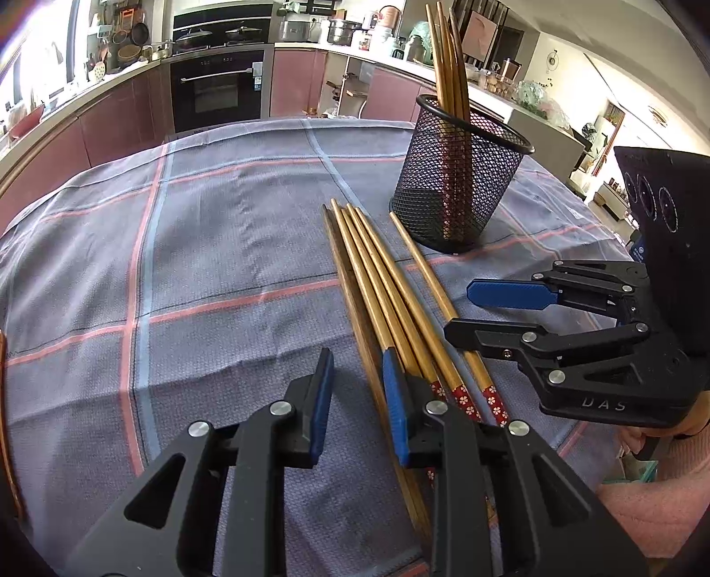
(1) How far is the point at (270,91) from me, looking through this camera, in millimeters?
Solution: 1730 mm.
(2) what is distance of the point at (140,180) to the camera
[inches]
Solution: Its depth is about 7.6 in.
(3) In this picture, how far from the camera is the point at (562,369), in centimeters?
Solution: 8.1 cm, roughly.
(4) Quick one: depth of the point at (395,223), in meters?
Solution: Looks like 0.207 m.
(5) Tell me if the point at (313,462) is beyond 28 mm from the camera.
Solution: Yes.
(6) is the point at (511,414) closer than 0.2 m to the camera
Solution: Yes.
